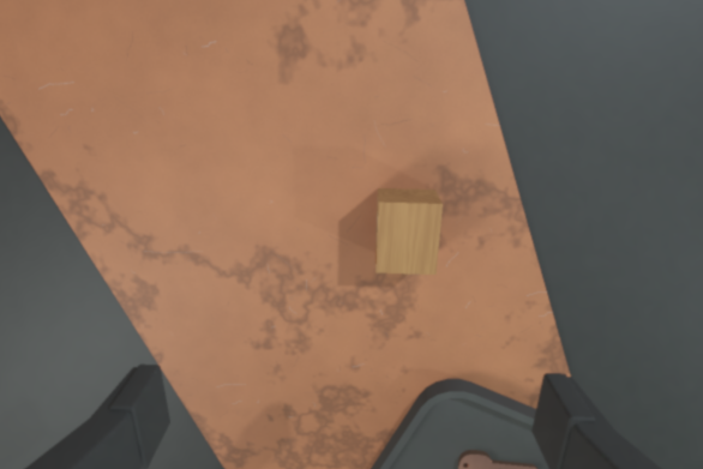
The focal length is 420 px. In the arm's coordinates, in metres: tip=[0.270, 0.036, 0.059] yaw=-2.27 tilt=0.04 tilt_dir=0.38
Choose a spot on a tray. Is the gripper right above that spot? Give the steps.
Tray: pixel (456, 431)
Spot straight below the gripper: (359, 243)
Gap right in the picture ≈ 0.064 m
Gap up in the picture ≈ -0.127 m
Picture right, in the arm's axes = (cos(yaw), sin(yaw)) = (cos(-2.27), sin(-2.27)) = (-0.644, -0.765)
Picture up, in the arm's axes = (-sin(yaw), cos(yaw)) = (0.765, -0.644)
Move = gap right · picture right + gap up · picture up = 0.064 · (-0.644, -0.765) + (-0.127) · (0.765, -0.644) = (-0.138, 0.033) m
Goal = tip + move = (0.270, 0.036) + (-0.138, 0.033) = (0.132, 0.069) m
Length of the move = √((-0.138)² + 0.033²) = 0.142 m
Lined up (within 0.02 m)? 0.142 ≥ 0.02, so no
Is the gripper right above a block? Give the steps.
Block: pixel (408, 230)
Spot straight below the gripper: (359, 243)
Gap right in the picture ≈ 0.023 m
Gap up in the picture ≈ 0.017 m
Picture right, in the arm's axes = (cos(yaw), sin(yaw)) = (cos(-2.27), sin(-2.27)) = (-0.644, -0.765)
Picture up, in the arm's axes = (-sin(yaw), cos(yaw)) = (0.765, -0.644)
Move = gap right · picture right + gap up · picture up = 0.023 · (-0.644, -0.765) + 0.017 · (0.765, -0.644) = (-0.002, -0.029) m
Goal = tip + move = (0.270, 0.036) + (-0.002, -0.029) = (0.268, 0.007) m
Length of the move = √((-0.002)² + (-0.029)²) = 0.029 m
Lined up (within 0.02 m)? 0.029 ≥ 0.02, so no
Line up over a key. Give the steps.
Key: pixel (484, 464)
Spot straight below the gripper: (359, 243)
Gap right in the picture ≈ 0.083 m
Gap up in the picture ≈ -0.150 m
Picture right, in the arm's axes = (cos(yaw), sin(yaw)) = (cos(-2.27), sin(-2.27)) = (-0.644, -0.765)
Picture up, in the arm's axes = (-sin(yaw), cos(yaw)) = (0.765, -0.644)
Move = gap right · picture right + gap up · picture up = 0.083 · (-0.644, -0.765) + (-0.150) · (0.765, -0.644) = (-0.168, 0.033) m
Goal = tip + move = (0.270, 0.036) + (-0.168, 0.033) = (0.102, 0.069) m
Length of the move = √((-0.168)² + 0.033²) = 0.171 m
Lined up before moving (within 0.02 m)? 0.171 ≥ 0.02, so no
